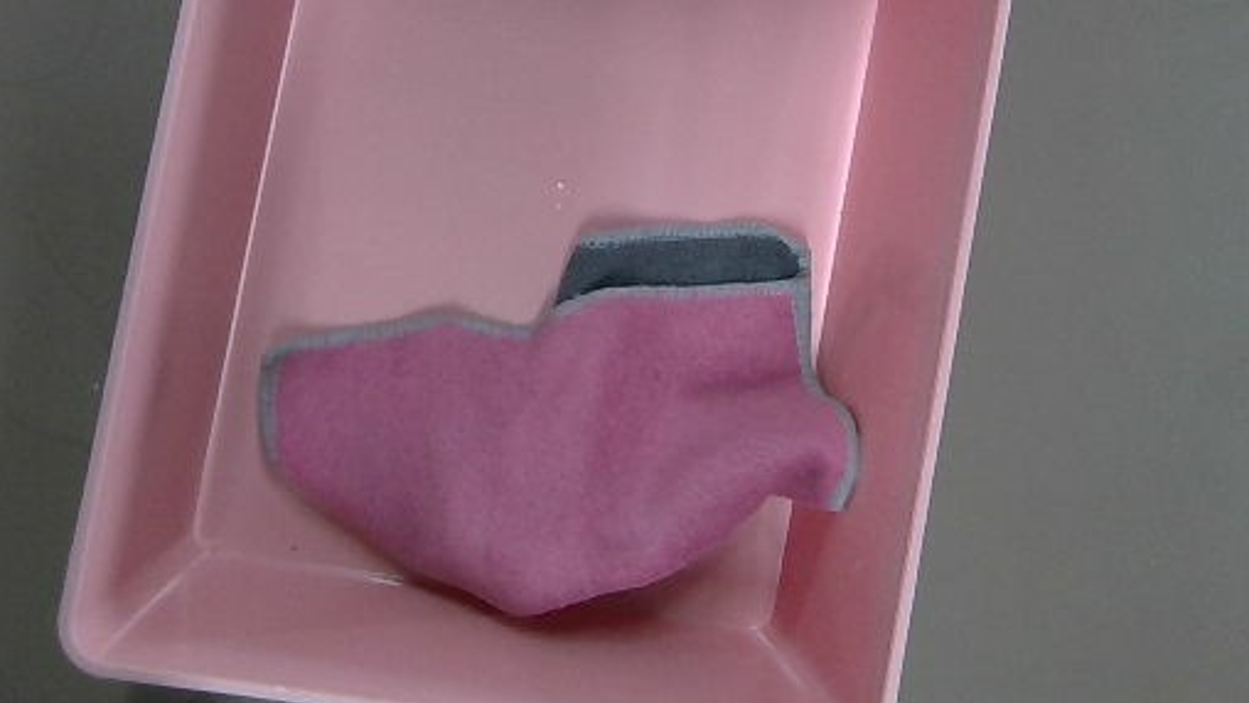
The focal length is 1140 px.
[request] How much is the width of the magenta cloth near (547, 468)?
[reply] 9.9 centimetres
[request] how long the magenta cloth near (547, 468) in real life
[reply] 19.9 centimetres
